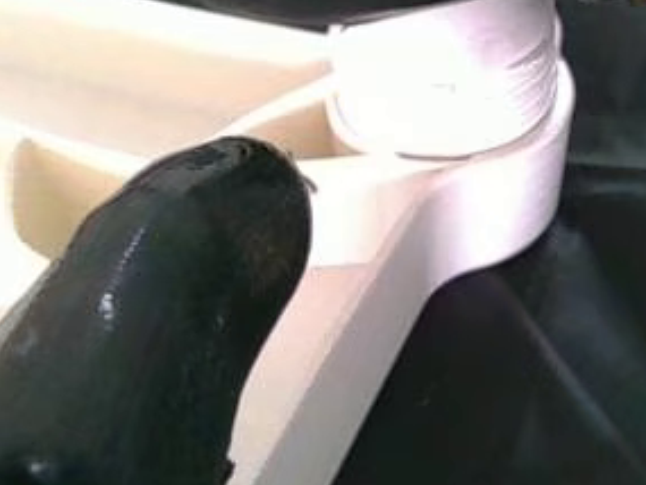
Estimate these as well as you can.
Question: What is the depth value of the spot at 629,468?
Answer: Around 7.3in.

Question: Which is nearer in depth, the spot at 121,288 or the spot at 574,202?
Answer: The spot at 121,288.

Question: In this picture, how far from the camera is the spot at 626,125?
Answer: Around 10.3in.

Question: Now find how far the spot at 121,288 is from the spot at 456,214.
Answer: Around 5.7in.

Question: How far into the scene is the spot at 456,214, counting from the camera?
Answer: Around 8.2in.

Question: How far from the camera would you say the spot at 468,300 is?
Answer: Around 8.9in.

